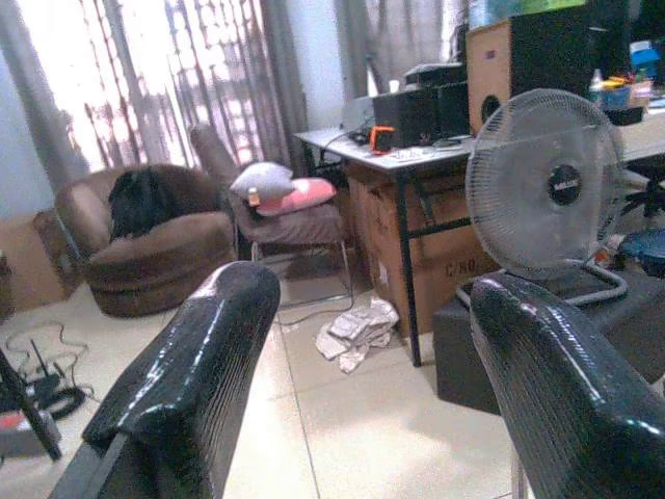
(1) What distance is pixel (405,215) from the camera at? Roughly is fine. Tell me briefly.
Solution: Pixel (405,215) sits 123 centimeters from the camera.
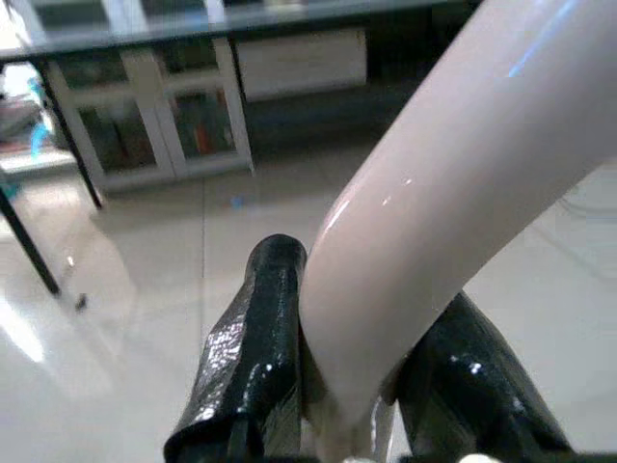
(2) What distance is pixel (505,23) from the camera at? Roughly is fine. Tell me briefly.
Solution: Pixel (505,23) sits 6 centimeters from the camera.
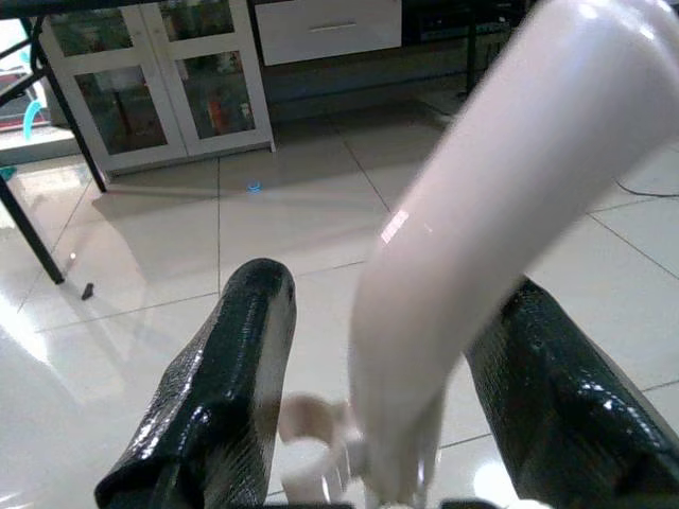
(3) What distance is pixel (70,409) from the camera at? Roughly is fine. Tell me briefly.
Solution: Pixel (70,409) sits 87 centimeters from the camera.
